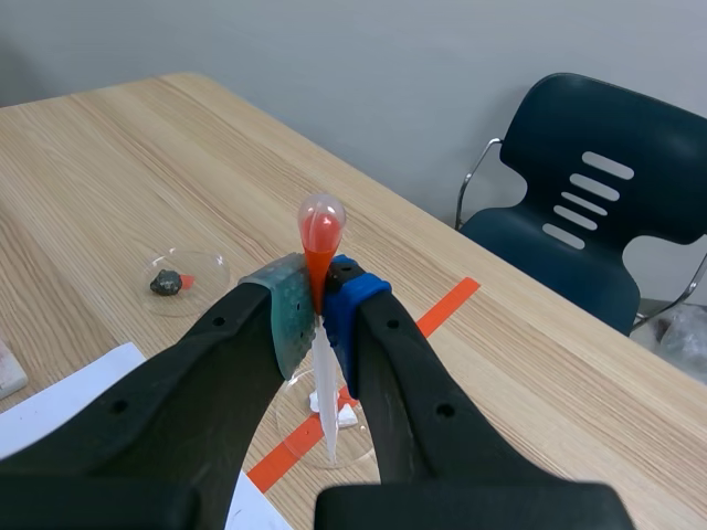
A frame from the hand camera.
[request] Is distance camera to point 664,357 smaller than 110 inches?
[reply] yes
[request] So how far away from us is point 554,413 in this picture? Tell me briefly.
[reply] It's roughly 16.0 inches from the lens.
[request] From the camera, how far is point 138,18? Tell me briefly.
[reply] I'd estimate 37.7 inches.
